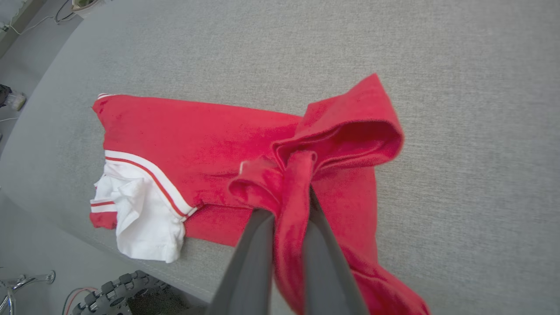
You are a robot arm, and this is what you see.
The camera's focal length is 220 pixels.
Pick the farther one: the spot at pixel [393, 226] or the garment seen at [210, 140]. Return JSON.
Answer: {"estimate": "garment seen at [210, 140]"}
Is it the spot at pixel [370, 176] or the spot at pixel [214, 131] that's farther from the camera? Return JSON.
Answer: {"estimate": "spot at pixel [214, 131]"}
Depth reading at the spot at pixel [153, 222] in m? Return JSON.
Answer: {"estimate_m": 0.211}
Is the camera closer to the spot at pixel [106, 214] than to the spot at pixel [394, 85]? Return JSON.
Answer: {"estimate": false}
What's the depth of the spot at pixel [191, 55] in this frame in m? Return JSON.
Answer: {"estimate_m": 0.284}
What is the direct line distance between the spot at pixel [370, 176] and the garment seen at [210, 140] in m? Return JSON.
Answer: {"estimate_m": 0.149}
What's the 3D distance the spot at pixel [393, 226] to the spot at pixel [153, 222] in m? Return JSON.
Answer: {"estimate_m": 0.218}
